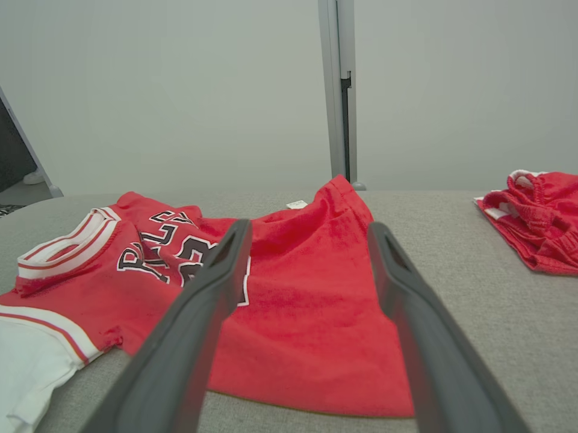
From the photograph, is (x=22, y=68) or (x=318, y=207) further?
(x=22, y=68)

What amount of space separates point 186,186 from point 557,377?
89.4 centimetres

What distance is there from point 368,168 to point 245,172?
33.1cm

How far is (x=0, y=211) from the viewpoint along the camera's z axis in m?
1.574

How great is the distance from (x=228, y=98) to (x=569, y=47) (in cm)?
70.6

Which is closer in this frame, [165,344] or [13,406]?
[165,344]

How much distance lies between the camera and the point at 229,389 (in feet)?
0.647

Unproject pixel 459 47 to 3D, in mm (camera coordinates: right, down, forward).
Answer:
(329, -328, 530)

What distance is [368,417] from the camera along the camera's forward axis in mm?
174

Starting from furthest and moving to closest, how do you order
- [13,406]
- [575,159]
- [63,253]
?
[575,159] → [63,253] → [13,406]

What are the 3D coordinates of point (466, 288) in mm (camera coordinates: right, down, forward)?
(152, 62, 240)

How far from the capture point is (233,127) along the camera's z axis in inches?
29.80

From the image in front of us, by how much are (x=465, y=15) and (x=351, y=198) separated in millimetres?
467

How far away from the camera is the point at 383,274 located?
0.085 meters

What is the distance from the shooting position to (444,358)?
0.061 metres

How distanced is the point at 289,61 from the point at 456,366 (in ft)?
2.256

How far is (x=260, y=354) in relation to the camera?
20.1 cm

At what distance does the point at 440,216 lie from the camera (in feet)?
1.131

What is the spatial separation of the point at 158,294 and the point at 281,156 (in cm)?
56.5

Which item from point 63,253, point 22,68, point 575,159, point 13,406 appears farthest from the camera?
point 22,68

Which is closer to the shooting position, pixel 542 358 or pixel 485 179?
pixel 542 358

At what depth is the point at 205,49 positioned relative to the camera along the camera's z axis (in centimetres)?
67.6

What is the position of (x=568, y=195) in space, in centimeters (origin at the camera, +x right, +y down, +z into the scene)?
(31.4, -2.3, 29.8)
